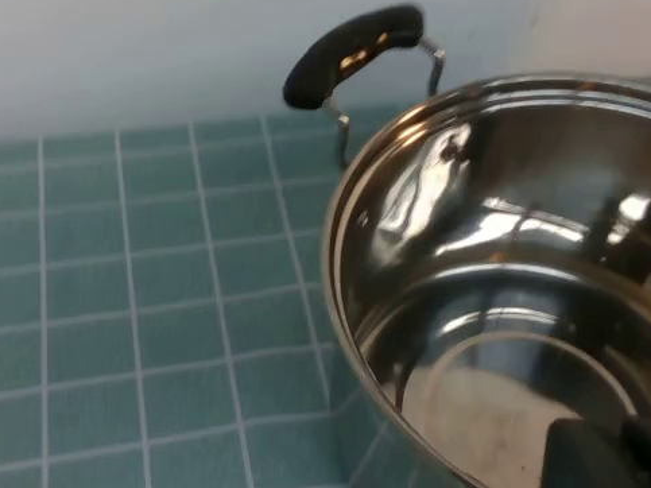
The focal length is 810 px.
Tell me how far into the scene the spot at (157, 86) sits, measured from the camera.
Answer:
Roughly 21.8 inches.
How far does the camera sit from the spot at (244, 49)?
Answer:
Roughly 21.5 inches.
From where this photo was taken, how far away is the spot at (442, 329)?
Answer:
Roughly 18.2 inches.
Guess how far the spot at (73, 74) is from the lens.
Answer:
Roughly 21.0 inches.
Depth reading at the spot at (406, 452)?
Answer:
Roughly 11.8 inches.
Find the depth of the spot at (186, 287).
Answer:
Roughly 19.2 inches.
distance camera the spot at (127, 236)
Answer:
Roughly 20.1 inches.
